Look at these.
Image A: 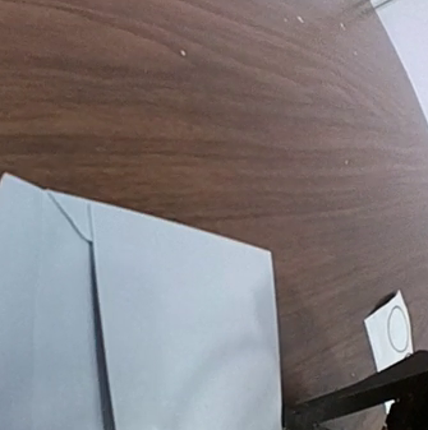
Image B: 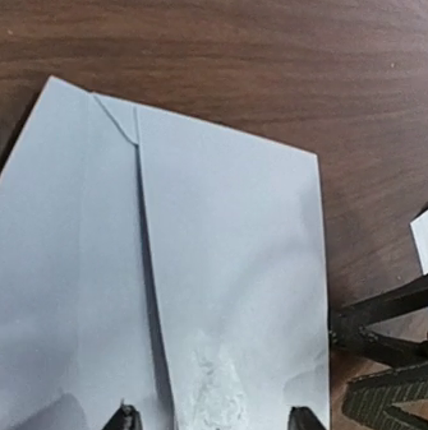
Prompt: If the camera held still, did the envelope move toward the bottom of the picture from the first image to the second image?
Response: No.

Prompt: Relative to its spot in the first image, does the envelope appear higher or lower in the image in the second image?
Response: Higher.

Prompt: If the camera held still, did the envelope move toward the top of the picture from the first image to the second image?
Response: Yes.

